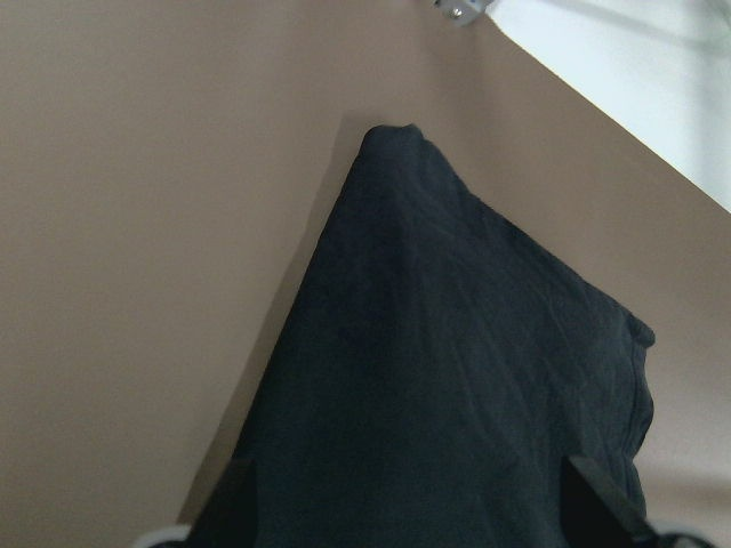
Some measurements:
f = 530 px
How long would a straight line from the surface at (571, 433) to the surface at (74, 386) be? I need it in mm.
309

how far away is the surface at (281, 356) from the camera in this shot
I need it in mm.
293

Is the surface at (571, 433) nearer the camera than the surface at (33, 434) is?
No

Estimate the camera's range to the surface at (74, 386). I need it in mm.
249

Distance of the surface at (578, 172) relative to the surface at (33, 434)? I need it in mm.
444

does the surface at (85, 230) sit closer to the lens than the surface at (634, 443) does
Yes

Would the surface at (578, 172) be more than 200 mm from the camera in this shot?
Yes

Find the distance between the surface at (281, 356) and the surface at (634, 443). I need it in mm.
286

